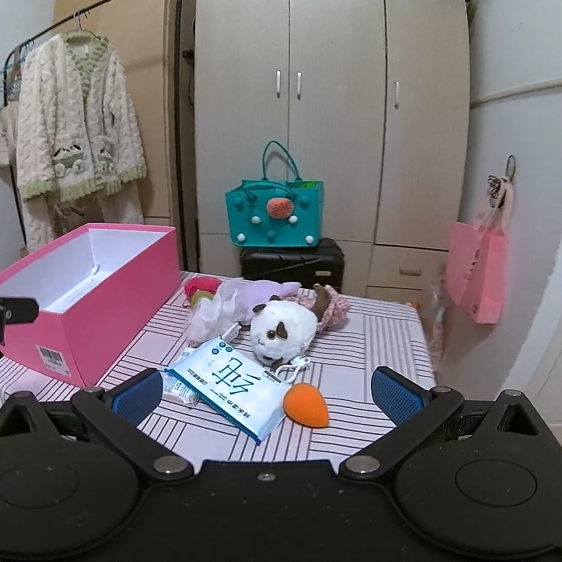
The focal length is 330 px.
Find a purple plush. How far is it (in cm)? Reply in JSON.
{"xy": [254, 292], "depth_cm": 48.3}
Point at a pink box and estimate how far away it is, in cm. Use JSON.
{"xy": [118, 285], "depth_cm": 38.1}
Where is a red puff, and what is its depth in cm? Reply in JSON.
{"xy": [199, 283], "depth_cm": 49.9}
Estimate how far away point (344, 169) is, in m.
1.101
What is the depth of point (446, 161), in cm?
102.0
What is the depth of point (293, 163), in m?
1.081
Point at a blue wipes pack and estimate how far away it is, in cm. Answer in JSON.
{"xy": [230, 381], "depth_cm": 33.2}
